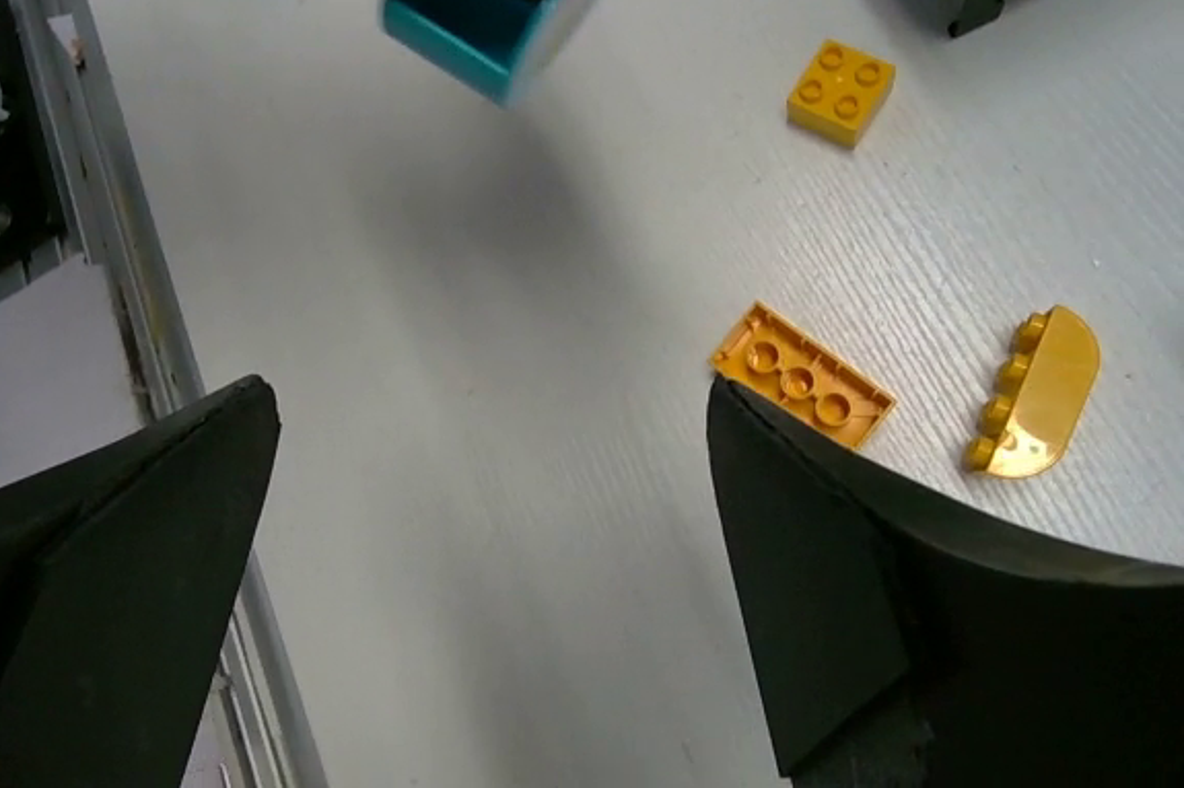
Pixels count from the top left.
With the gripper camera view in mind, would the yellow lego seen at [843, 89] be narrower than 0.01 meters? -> no
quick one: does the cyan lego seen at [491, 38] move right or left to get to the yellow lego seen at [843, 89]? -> right
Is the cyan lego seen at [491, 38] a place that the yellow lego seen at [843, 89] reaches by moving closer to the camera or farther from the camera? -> closer
